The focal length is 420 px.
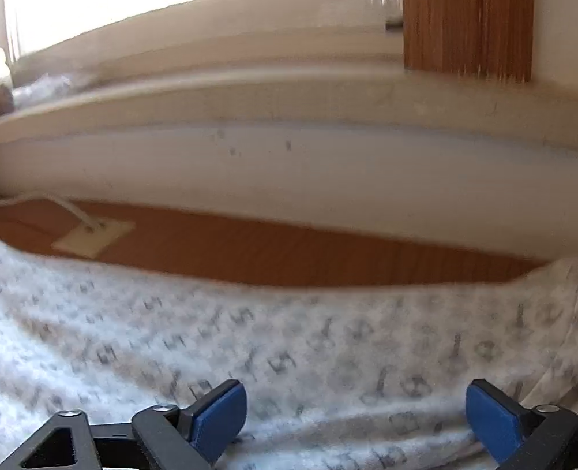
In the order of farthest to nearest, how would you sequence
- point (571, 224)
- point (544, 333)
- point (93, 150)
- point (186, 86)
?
point (93, 150) → point (186, 86) → point (571, 224) → point (544, 333)

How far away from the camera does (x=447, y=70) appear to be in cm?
25.3

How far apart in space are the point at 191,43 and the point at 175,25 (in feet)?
0.136

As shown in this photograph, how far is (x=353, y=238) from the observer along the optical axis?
310 mm

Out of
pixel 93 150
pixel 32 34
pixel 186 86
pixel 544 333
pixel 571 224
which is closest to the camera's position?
pixel 544 333

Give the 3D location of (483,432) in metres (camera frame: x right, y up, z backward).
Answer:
(0.053, -0.054, -0.101)

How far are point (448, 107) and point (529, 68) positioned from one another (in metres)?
0.058

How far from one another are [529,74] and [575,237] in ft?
0.391

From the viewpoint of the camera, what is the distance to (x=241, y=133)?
1.216 feet

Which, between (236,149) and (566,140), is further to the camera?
(236,149)

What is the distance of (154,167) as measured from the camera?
451 millimetres

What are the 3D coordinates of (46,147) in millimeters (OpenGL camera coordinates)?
(-338, 126, -521)

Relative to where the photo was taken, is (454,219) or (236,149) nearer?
(454,219)

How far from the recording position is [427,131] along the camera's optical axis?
28.2cm

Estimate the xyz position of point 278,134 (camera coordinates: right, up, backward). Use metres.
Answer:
(-0.010, 0.084, -0.353)

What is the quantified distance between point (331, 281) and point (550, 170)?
0.534 feet

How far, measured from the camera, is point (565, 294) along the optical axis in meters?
0.168

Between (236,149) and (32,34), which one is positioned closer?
(236,149)

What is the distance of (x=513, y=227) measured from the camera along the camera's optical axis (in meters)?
0.278

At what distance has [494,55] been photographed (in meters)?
0.227

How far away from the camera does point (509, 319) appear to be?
16.6cm

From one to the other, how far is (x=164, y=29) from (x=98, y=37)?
0.135 metres

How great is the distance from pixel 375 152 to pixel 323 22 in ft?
0.523
